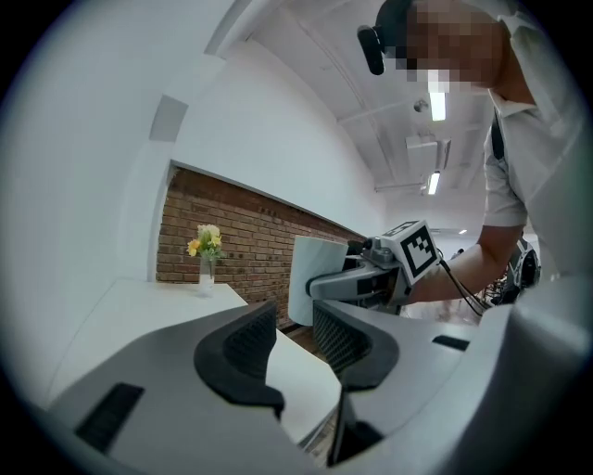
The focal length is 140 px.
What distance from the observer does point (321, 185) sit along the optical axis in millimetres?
1496

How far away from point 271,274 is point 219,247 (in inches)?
29.25

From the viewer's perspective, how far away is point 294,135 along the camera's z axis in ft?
3.83

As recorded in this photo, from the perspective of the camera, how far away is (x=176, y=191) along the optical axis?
2.269 feet

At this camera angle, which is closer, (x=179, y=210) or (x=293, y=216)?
(x=179, y=210)

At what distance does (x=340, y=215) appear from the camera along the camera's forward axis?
1839 millimetres

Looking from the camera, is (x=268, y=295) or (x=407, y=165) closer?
(x=268, y=295)

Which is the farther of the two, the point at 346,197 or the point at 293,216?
the point at 346,197

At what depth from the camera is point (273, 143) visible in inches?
39.99

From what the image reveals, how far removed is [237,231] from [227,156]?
533mm

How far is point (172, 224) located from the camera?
69.6cm

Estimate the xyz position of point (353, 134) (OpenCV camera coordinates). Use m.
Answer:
(1.018, -1.798, 2.021)

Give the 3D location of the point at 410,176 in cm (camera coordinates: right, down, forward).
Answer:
(298.2, -156.1, 287.2)

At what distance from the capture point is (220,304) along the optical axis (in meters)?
0.52

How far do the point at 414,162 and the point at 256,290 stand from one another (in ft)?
10.16

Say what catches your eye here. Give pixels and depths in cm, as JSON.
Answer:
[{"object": "cup", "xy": [309, 258], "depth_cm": 16.8}]

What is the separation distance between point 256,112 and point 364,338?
1349mm

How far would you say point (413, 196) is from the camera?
365.4 cm
